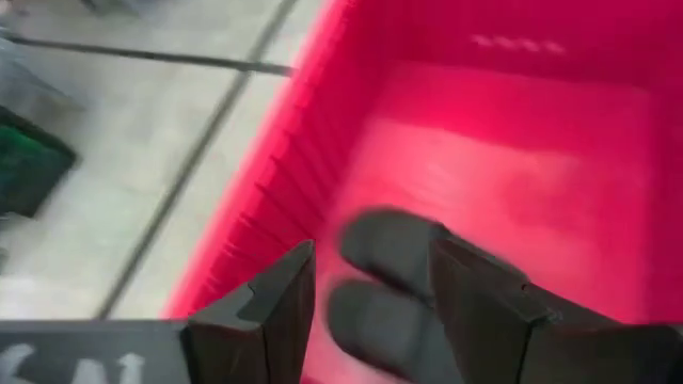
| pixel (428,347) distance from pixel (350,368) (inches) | 3.9 |
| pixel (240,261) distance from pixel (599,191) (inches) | 17.7 |
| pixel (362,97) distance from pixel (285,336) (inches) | 19.4 |
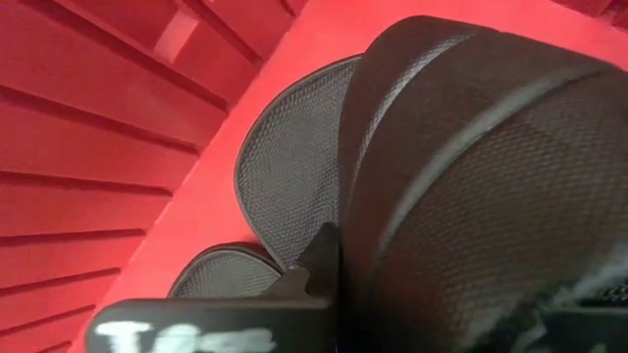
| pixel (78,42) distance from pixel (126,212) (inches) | 3.9 |
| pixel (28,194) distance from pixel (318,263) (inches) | 5.2 |
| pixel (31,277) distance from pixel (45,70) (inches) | 4.5 |
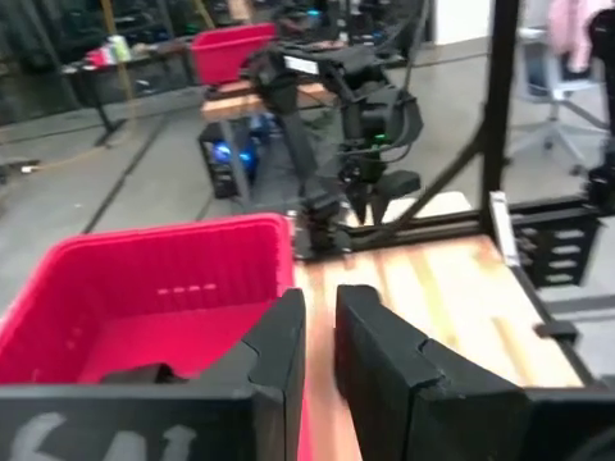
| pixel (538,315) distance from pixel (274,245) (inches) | 18.9 |
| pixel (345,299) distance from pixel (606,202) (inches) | 40.3 |
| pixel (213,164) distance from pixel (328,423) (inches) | 92.0 |
